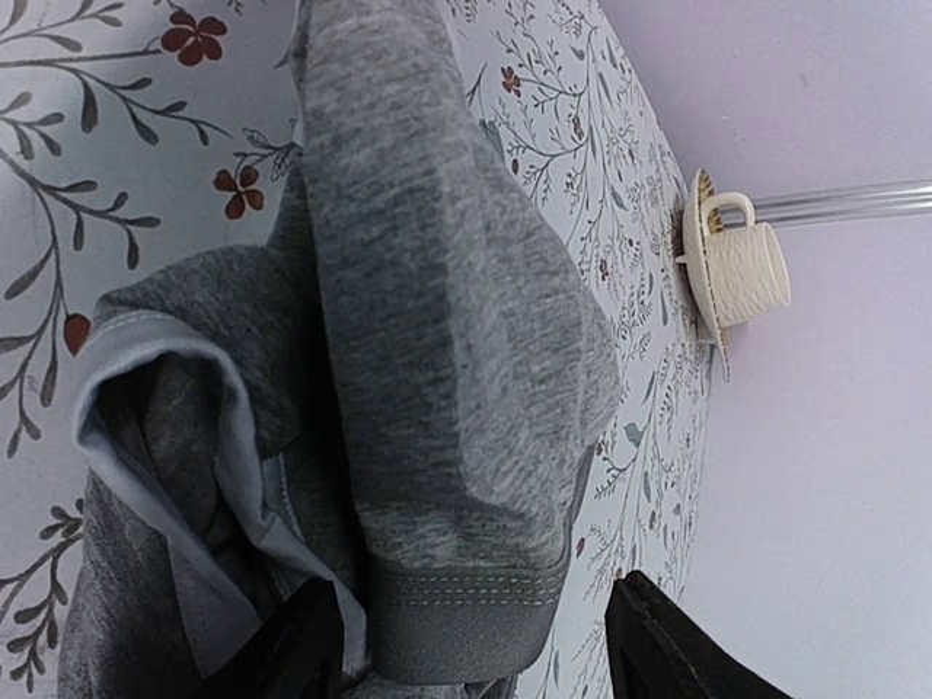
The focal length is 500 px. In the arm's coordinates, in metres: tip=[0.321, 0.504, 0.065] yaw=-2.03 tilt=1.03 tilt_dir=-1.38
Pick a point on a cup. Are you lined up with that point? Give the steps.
Cup: pixel (746, 273)
Spot straight below the gripper: (475, 599)
Offset right in the picture: about 0.413 m
Offset up in the picture: about 0.149 m
Picture right, in the arm's axes = (cos(yaw), sin(yaw)) = (cos(-2.03), sin(-2.03)) = (-0.443, -0.896)
Picture up, in the arm's axes = (-sin(yaw), cos(yaw)) = (0.896, -0.443)
Move = offset right * picture right + offset up * picture up = 0.413 * (-0.443, -0.896) + 0.149 * (0.896, -0.443) = (-0.049, -0.436) m
New position = tip + move = (0.321, 0.504) + (-0.049, -0.436) = (0.272, 0.068) m
Distance to move = sqrt((-0.049)^2 + (-0.436)^2) = 0.439 m
Lined up (within 0.02 m)? 0.439 >= 0.02, so no
